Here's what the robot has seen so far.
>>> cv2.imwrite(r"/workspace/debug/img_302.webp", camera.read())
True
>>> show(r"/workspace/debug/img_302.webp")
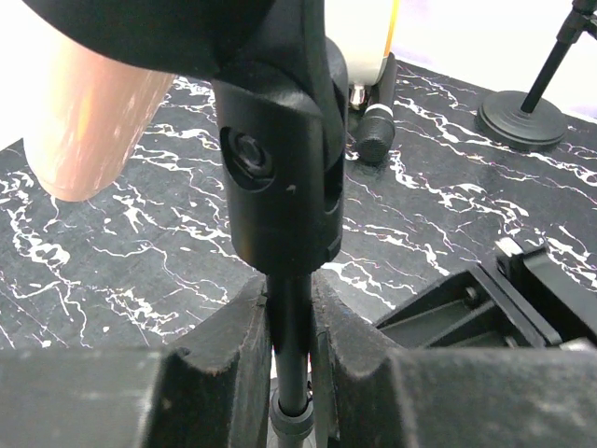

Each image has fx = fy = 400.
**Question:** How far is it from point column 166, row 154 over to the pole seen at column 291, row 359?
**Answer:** 0.424 m

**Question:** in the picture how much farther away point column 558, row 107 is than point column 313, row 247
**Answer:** 0.520 m

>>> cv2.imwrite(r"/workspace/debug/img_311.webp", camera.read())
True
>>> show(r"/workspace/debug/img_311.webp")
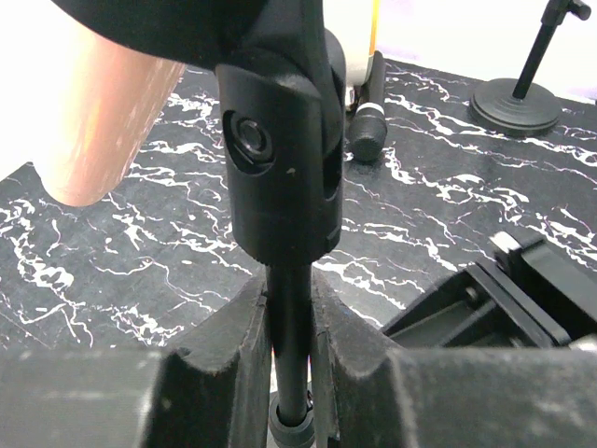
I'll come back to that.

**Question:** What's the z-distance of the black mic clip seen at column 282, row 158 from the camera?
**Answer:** 0.076 m

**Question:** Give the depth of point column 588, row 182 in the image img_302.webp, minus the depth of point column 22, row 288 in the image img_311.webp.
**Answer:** 0.085 m

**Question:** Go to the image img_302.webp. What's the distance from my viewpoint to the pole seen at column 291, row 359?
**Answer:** 0.114 m

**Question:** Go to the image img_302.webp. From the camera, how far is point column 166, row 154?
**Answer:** 0.489 m

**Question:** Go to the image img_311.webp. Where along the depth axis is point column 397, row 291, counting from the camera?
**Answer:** 0.373 m

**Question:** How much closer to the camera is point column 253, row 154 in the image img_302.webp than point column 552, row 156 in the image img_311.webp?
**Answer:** 0.404 m

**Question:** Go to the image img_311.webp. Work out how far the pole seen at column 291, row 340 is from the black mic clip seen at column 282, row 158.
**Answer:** 0.055 m

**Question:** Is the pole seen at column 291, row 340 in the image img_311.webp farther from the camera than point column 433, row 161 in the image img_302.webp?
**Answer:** No

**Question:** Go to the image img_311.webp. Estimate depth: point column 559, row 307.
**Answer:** 0.137 m

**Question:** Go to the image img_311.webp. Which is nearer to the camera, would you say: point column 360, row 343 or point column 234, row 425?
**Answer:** Point column 234, row 425

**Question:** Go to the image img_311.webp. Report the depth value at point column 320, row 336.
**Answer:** 0.086 m

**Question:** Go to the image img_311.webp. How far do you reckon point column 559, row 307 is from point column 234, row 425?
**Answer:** 0.128 m

